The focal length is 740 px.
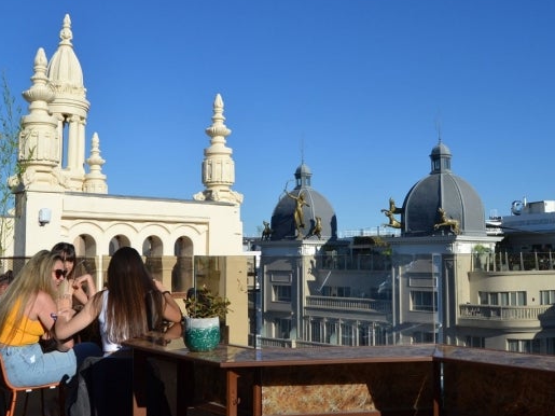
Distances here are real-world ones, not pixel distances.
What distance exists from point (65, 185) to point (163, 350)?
1572cm

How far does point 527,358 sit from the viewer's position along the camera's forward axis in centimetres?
468

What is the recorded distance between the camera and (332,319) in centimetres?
2069

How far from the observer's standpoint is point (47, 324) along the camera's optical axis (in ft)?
18.5

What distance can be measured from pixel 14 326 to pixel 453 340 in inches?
408

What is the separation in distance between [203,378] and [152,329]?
20.1 inches

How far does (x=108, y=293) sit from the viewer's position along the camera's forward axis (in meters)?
5.25

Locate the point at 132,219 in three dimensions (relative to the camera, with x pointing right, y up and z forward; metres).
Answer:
(-3.98, -0.31, 20.13)

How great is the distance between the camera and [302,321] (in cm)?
1937

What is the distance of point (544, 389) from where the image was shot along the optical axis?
4545 mm

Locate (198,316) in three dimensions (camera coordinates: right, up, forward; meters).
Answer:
(-0.51, -0.71, 4.82)

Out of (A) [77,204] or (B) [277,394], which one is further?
(A) [77,204]

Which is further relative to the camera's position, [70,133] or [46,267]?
[70,133]

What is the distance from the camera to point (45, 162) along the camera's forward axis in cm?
1728

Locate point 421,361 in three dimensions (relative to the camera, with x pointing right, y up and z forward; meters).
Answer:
(0.95, -1.01, 4.89)

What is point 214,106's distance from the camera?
22431 mm

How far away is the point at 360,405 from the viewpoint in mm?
4966

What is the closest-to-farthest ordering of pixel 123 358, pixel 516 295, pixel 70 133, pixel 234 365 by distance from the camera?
pixel 234 365, pixel 123 358, pixel 516 295, pixel 70 133

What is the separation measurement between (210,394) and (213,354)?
2.73 feet

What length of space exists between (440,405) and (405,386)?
26 centimetres

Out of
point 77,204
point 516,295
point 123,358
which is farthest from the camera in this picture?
point 77,204

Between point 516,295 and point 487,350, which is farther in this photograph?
point 516,295

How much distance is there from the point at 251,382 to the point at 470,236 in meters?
25.1
